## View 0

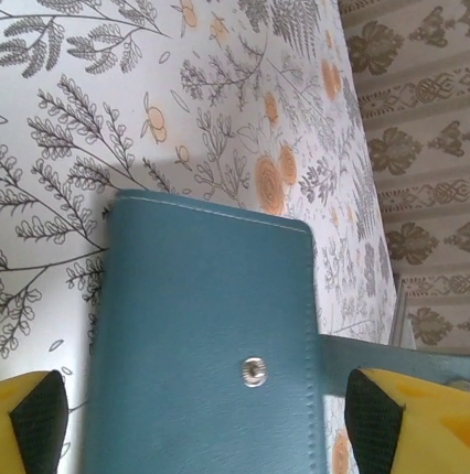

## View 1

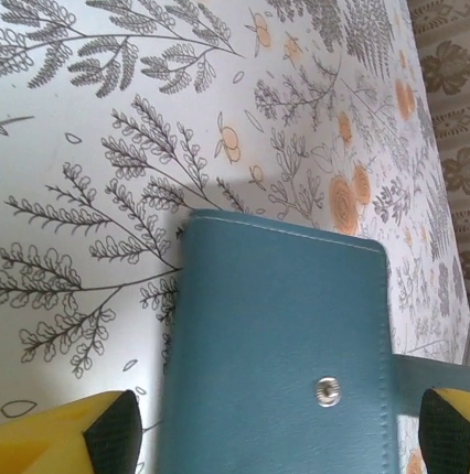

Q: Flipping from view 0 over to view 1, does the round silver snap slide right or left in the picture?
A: right
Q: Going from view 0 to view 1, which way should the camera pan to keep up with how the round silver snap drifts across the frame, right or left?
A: right
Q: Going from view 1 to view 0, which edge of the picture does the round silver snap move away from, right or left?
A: right
